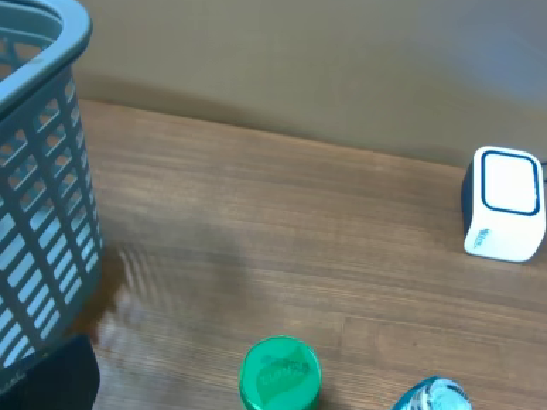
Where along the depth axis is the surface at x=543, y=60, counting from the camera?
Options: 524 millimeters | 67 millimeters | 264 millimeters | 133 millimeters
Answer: 524 millimeters
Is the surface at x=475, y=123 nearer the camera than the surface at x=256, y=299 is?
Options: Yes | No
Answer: No
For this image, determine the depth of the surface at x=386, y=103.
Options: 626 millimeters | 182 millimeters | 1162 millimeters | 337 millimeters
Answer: 626 millimeters
